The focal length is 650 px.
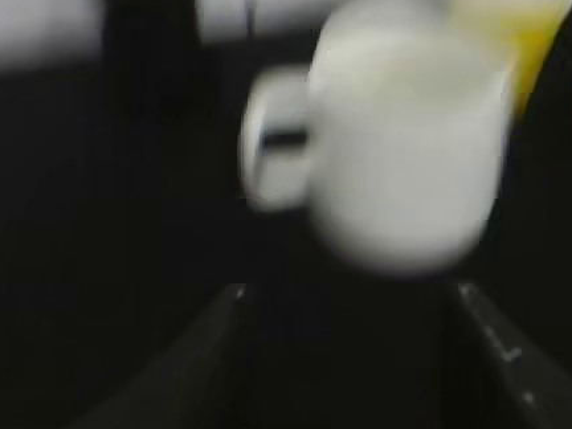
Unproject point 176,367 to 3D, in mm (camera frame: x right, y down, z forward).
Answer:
(-14, 20, 90)

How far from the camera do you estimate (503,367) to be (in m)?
0.087

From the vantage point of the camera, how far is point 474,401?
0.096m

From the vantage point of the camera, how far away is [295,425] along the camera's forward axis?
0.228 m

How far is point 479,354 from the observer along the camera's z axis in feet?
0.302

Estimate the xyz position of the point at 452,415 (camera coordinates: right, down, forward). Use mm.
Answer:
(28, 33, 111)

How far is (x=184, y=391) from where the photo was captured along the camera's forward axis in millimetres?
84

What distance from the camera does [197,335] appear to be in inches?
3.92

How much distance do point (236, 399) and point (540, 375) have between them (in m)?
0.047

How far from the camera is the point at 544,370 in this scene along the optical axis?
87 mm

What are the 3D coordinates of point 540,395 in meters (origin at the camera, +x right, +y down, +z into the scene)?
(0.031, 0.022, 0.081)

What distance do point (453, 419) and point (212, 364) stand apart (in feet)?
0.144

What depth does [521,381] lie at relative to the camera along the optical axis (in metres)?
0.084

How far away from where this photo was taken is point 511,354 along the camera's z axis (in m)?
0.091
